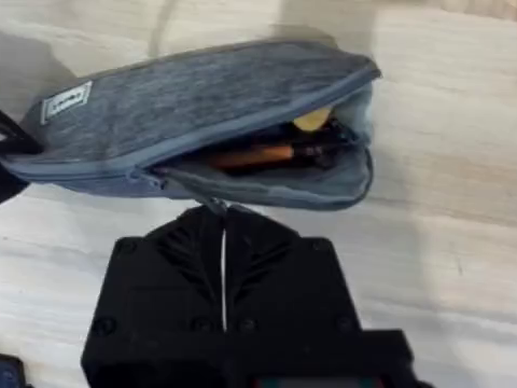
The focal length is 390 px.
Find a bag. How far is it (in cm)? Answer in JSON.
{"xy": [126, 127], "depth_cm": 21.7}
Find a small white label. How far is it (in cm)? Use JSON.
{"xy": [71, 98], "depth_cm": 24.6}
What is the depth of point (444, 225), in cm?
30.2
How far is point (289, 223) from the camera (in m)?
0.313
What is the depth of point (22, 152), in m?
0.225
